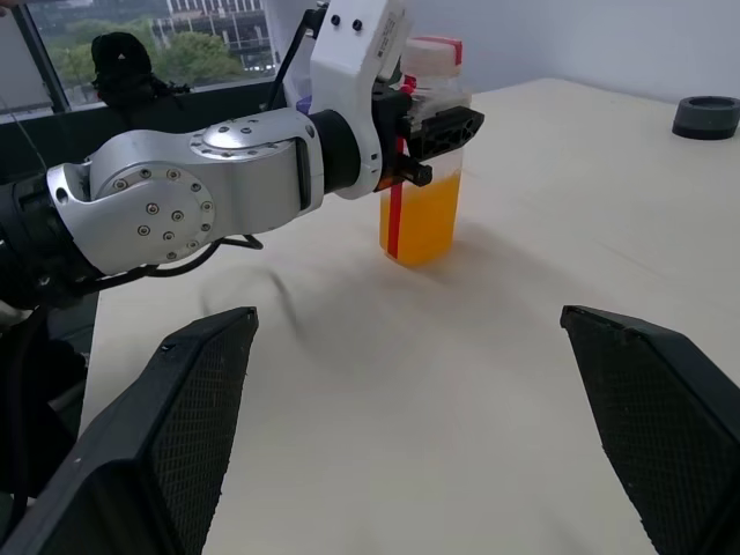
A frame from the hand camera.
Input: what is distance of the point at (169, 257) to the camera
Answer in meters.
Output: 0.243m
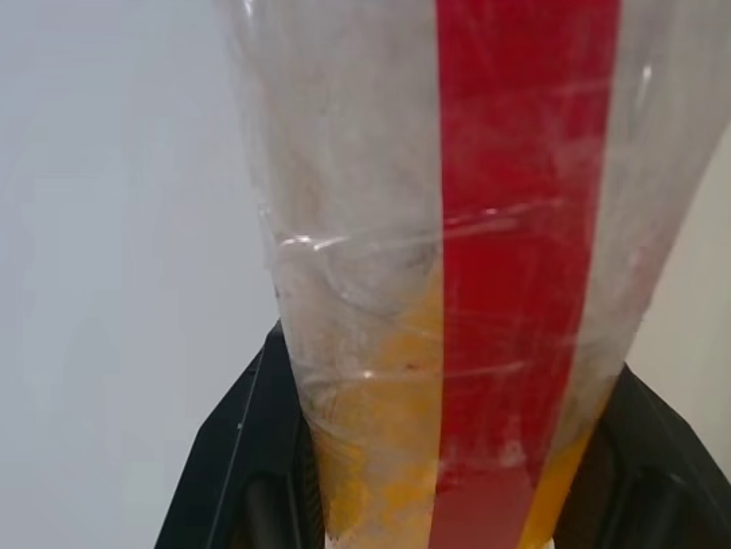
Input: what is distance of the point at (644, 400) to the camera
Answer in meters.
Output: 0.067m
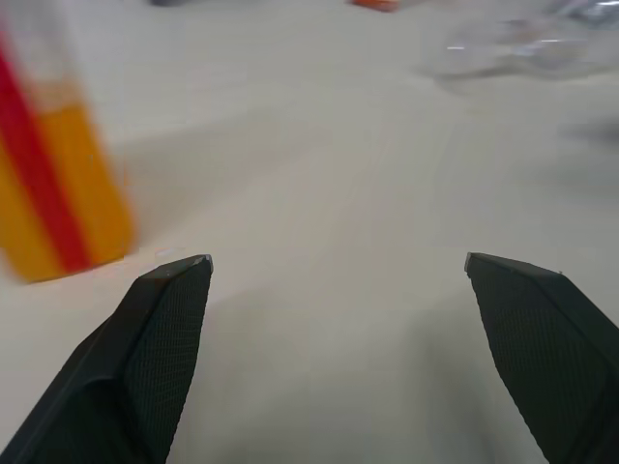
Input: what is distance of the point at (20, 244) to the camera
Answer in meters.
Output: 0.131m
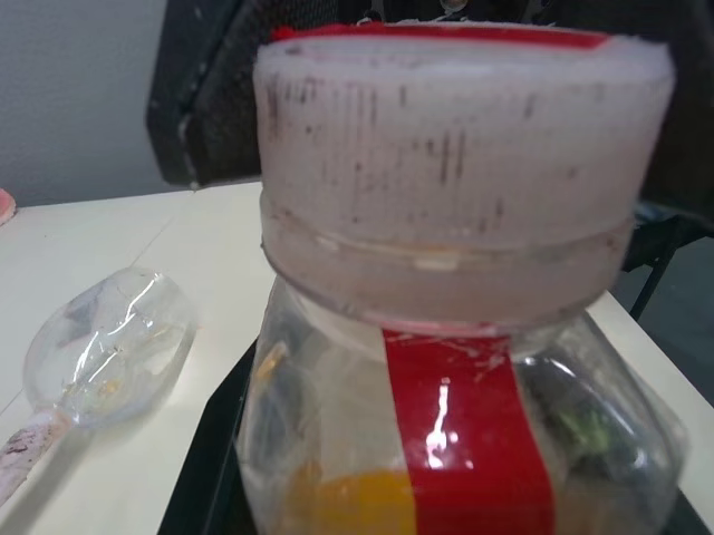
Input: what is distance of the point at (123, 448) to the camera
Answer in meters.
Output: 0.244m
